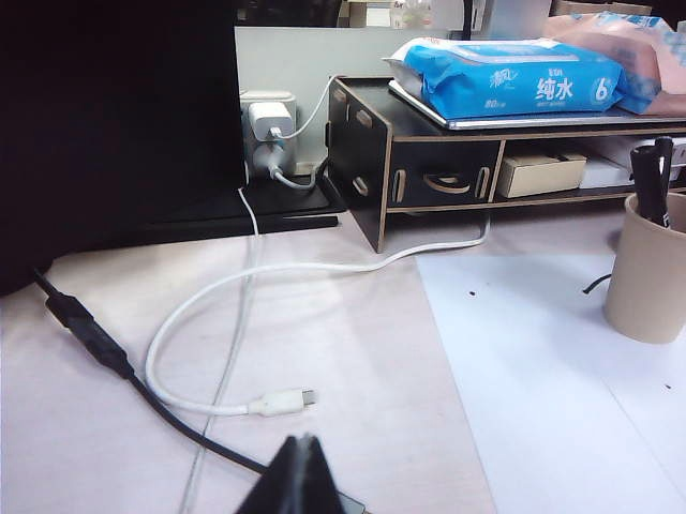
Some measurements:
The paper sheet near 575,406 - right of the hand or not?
Yep.

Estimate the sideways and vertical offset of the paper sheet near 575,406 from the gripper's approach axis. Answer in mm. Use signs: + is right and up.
[146, -149]

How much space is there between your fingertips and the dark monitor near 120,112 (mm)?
312

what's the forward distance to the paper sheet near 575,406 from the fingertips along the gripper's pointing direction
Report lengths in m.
0.158

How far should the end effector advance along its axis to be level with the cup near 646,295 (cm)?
22.7

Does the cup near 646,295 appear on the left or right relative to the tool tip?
right

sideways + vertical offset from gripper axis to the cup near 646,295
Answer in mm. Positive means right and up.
[215, -111]

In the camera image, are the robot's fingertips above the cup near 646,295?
Nope.

